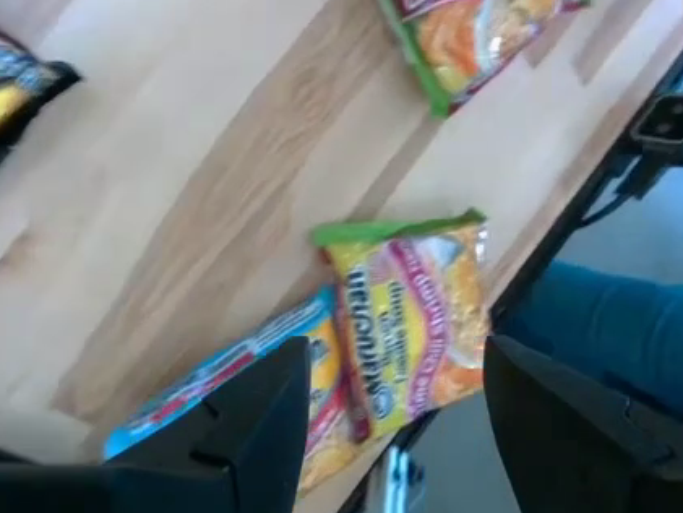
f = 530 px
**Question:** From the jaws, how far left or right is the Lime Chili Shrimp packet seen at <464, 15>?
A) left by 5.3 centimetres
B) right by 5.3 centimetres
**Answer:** B

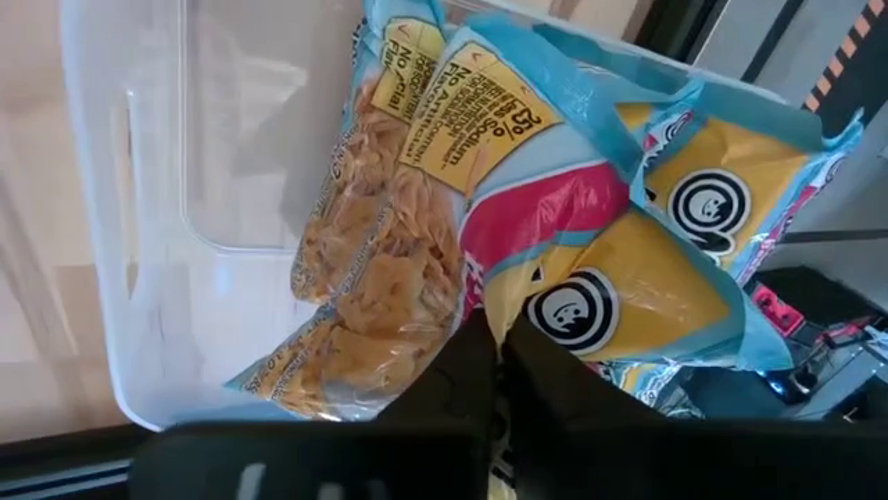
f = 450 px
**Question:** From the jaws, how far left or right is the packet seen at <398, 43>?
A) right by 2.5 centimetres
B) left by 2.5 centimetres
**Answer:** B

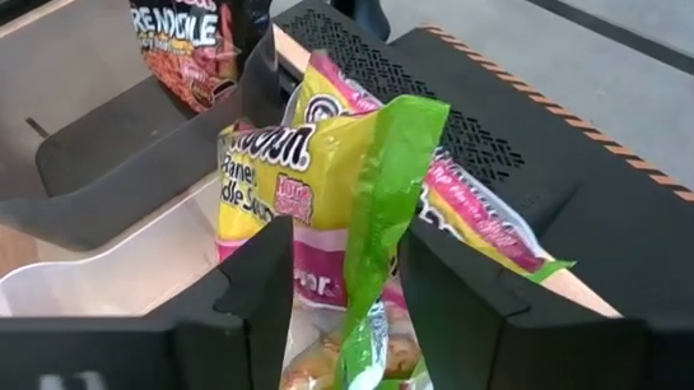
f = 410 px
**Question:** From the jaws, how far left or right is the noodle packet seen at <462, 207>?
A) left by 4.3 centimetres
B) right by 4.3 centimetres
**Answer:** B

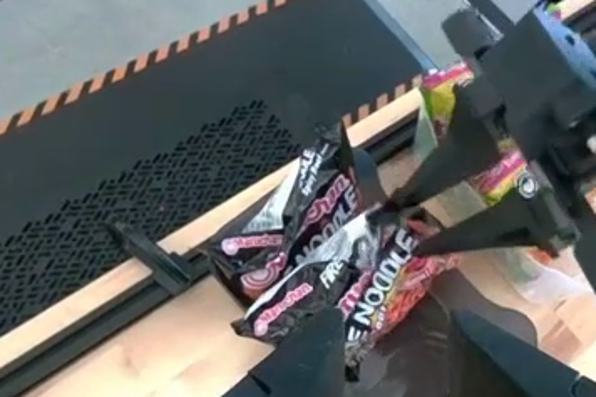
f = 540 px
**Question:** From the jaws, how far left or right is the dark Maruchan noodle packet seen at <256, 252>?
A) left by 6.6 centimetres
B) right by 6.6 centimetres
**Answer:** A

